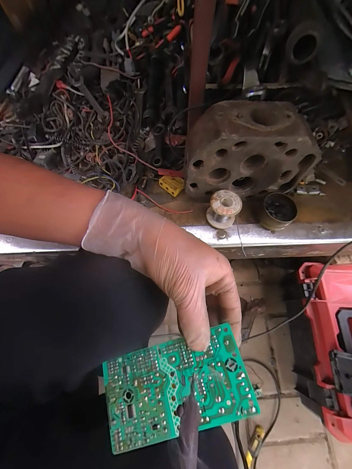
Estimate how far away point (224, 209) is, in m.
0.351
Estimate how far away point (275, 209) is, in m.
0.376
